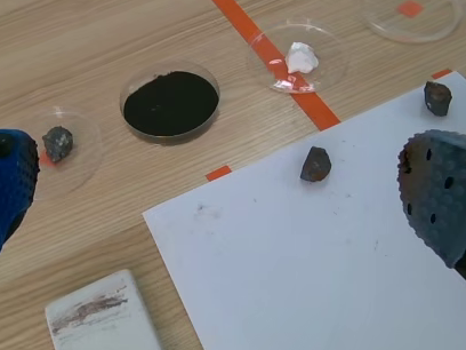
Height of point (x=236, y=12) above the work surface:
0 mm
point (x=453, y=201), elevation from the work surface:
218 mm
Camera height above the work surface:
304 mm
